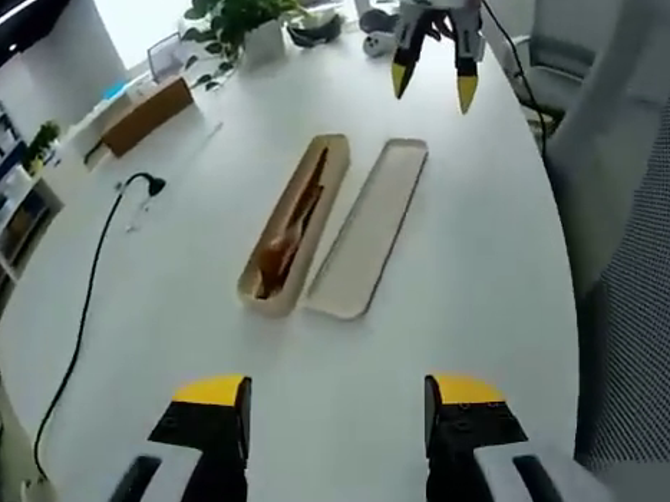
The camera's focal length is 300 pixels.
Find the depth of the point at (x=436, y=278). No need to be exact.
25 cm
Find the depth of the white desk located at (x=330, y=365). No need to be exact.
23 cm
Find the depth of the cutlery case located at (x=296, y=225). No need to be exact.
31 cm
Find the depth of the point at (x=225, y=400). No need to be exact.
9 cm
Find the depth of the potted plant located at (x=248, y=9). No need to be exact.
67 cm
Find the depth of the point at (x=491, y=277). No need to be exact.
23 cm
